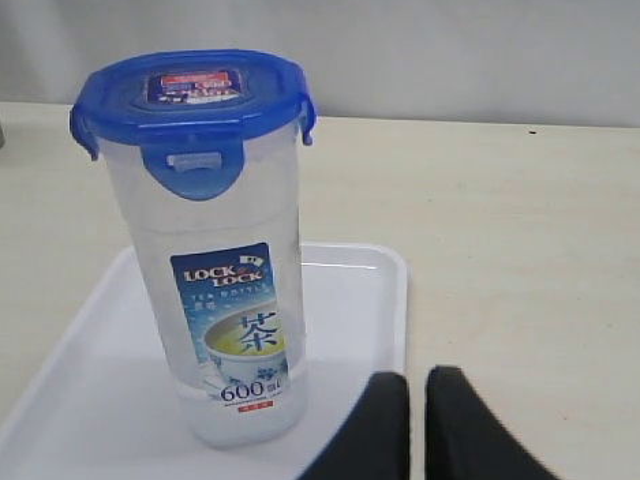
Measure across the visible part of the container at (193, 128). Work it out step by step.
Physical span ≈ 17.7 cm
Opposite edges: (167, 53), (305, 401)
Span in pixels = sqrt((305 - 167)^2 + (401 - 53)^2) = 374 px
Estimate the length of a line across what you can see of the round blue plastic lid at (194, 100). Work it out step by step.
Physical span ≈ 8.3 cm
Opposite edges: (72, 109), (308, 93)
Span in pixels = sqrt((308 - 72)^2 + (109 - 93)^2) = 237 px
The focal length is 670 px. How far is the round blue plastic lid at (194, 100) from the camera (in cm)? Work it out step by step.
Depth = focal length * physical span / span in pixels = 670 * 8.3 / 237 = 23.5 cm
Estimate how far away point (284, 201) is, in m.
0.264
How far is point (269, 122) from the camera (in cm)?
23.8
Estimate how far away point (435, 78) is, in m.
0.664
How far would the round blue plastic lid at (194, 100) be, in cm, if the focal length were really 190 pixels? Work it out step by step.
Depth = focal length * physical span / span in pixels = 190 * 8.3 / 237 = 6.7 cm
